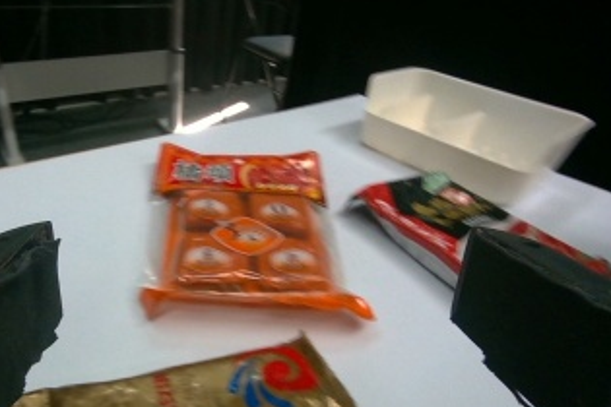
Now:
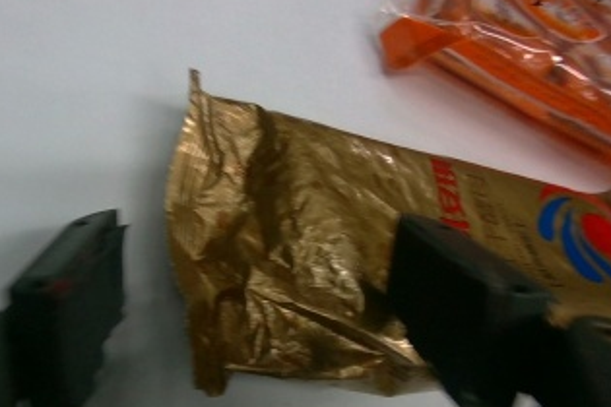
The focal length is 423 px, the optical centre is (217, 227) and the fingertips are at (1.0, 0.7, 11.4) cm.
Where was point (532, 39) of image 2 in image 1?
[227, 266]
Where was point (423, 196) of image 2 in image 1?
[146, 402]
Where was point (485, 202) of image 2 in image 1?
[191, 387]
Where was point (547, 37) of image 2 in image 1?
[238, 259]
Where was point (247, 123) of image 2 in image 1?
[42, 401]
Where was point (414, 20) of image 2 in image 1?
[150, 288]
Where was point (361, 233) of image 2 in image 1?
out of view
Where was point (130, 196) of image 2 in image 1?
out of view
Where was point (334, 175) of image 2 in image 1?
out of view
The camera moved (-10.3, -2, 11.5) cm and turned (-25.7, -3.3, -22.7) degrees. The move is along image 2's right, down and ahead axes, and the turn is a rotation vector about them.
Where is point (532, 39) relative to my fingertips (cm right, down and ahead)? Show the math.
Match in image 1: (227, 266)
Lens distortion: small
Corrected for the turn = (227, 266) rotated by (25.7, 3.3, 22.7) degrees = (275, 81)
Parallax in x = 275 − 532 = -257 px
Pixels from centre = 275 − 217 = 58 px
Depth = (focal length × move right − pixels from centre × move ahead) / parallax = (423 × (-10.3) − 58 × 11.5) / (-257) = (-4356.9 − 667) / (-257) = -5023.9 / (-257) = 19.5 cm
Right of the camera ≈ 14.7 cm
Down from the camera ≈ -8.8 cm
Offset = (right, down, depth) − fingertips = (14.7, -8.8, 19.5) − (1.0, 0.7, 11.4) = (13.7, -9.5, 8.1) cm
Between the fingers? no
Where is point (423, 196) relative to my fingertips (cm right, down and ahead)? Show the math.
Match in image 1: (146, 402)
Lens distortion: small
Corrected for the turn = (146, 402) rotated by (25.7, 3.3, 22.7) degrees = (153, 174)
Parallax in x = 153 − 423 = -270 px
Pixels from centre = 153 − 217 = -64 px
Depth = (focal length × move right − pixels from centre × move ahead) / parallax = (423 × (-10.3) − (-64) × 11.5) / (-270) = (-4356.9 − (-736)) / (-270) = -3620.9 / (-270) = 13.4 cm
Right of the camera = (x − centre x) × depth / focal length = (423 − 217) × 13.4 / 423 = 6.5 cm
Down from the camera = (y − centre y) × depth / focal length = (196 − 227) × 13.4 / 423 = -1.0 cm
Offset = (right, down, depth) − fingertips = (6.5, -1.0, 13.4) − (1.0, 0.7, 11.4) = (5.5, -1.7, 2.0) cm
Between the fingers? no
